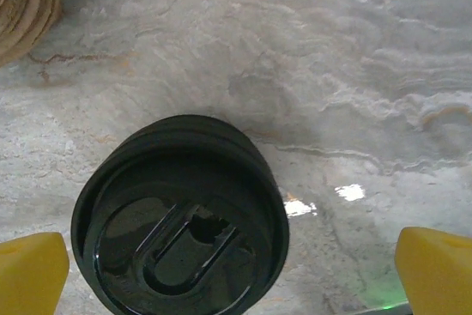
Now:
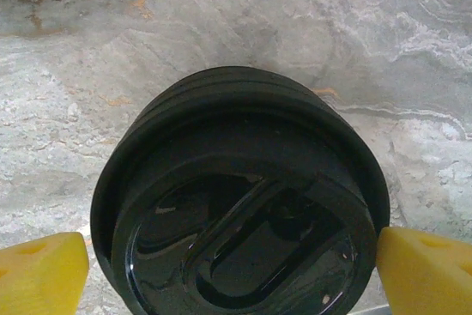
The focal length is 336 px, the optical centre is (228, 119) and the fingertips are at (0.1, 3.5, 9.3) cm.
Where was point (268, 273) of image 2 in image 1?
[193, 268]
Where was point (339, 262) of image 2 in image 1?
[244, 258]
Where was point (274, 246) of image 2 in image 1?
[195, 247]
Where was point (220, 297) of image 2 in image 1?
[161, 286]
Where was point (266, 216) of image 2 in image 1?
[187, 225]
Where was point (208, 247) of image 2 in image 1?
[150, 248]
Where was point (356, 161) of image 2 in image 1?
[260, 187]
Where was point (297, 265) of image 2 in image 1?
[213, 260]
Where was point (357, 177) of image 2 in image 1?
[262, 199]
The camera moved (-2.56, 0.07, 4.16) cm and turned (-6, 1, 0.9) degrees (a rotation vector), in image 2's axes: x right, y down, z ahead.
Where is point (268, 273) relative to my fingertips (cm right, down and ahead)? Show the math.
In image 1: (193, 268)
Lens distortion: small
Without the rotation = (193, 268) rotated by (6, -1, -0.9) degrees = (191, 228)
Shift in x = 191 − 268 = -77 px
Pixels from centre = 191 − 228 = -37 px
Depth = (focal length × move right − pixels from centre × move ahead) ÷ shift = (336 × (-2.56) − (-37) × 4.16) ÷ (-77) = (-860.16 − (-153.92)) ÷ (-77) = -706.24 ÷ (-77) = 9.2 cm
Right of the camera = (x − centre x) × depth ÷ focal length = (268 − 228) × 9.2 ÷ 336 = 1.1 cm
Down from the camera = (y − centre y) × depth ÷ focal length = (273 − 119) × 9.2 ÷ 336 = 4.2 cm
Offset = (right, down, depth) − fingertips = (1.1, 4.2, 9.2) − (0.1, 3.5, 9.3) = (1.0, 0.7, -0.1) cm
If I closed now, would that point be between the fingertips? yes
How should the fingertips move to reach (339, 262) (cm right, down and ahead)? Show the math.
In image 1: (244, 258)
Lens distortion: small
Without the rotation = (244, 258) rotated by (6, -1, -0.9) degrees = (239, 218)
Shift in x = 239 − 339 = -100 px
Pixels from centre = 239 − 228 = 11 px
Depth = (focal length × move right − pixels from centre × move ahead) ÷ shift = (336 × (-2.56) − 11 × 4.16) ÷ (-100) = (-860.16 − 45.76) ÷ (-100) = -905.92 ÷ (-100) = 9.1 cm
Right of the camera = (x − centre x) × depth ÷ focal length = (339 − 228) × 9.1 ÷ 336 = 3.0 cm
Down from the camera = (y − centre y) × depth ÷ focal length = (262 − 119) × 9.1 ÷ 336 = 3.9 cm
Offset = (right, down, depth) − fingertips = (3.0, 3.9, 9.1) − (0.1, 3.5, 9.3) = (2.9, 0.4, -0.2) cm
If I closed now, would that point be between the fingertips? maybe
